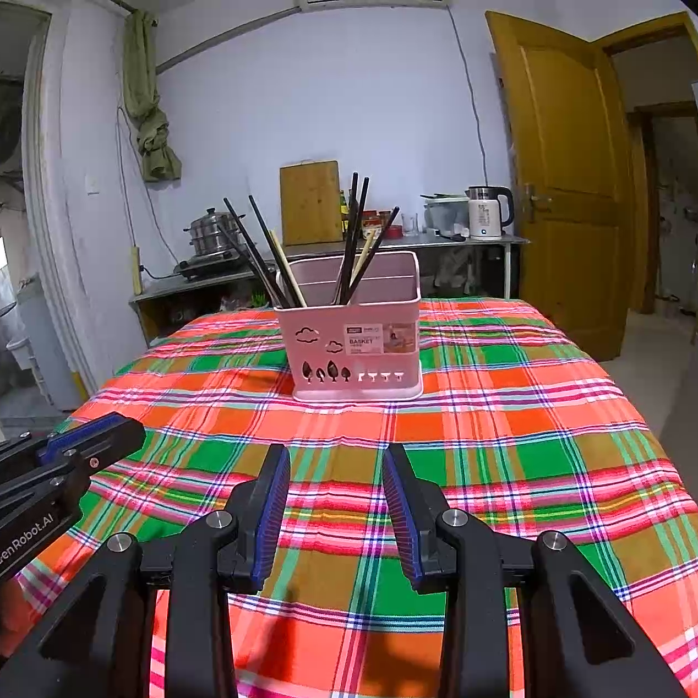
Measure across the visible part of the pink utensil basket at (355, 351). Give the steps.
Physical span ~ 13.8 cm
Opposite edges: (281, 329), (418, 325)
Apparent span = sqrt((418 - 281)**2 + (329 - 325)**2) = 137 px
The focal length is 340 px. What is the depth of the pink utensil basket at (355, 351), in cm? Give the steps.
Depth = focal length * physical span / apparent span = 340 * 13.8 / 137 = 34.2 cm
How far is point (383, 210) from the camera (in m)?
1.646
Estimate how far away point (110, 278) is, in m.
1.250
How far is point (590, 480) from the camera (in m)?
0.202
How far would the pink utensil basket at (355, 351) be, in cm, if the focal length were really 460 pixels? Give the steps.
Depth = focal length * physical span / apparent span = 460 * 13.8 / 137 = 46.3 cm
